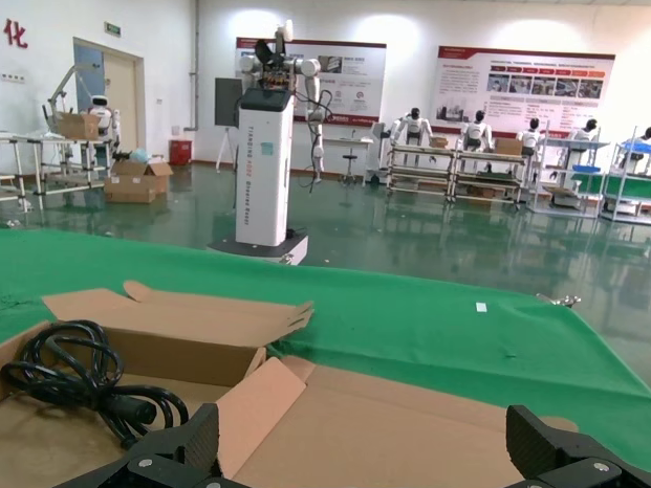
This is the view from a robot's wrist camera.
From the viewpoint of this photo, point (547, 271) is 11.0 ft away.
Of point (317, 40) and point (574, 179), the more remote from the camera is point (317, 40).
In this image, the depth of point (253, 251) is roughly 8.2 ft.
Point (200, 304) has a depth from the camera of 2.1 ft.
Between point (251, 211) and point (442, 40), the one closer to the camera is point (251, 211).
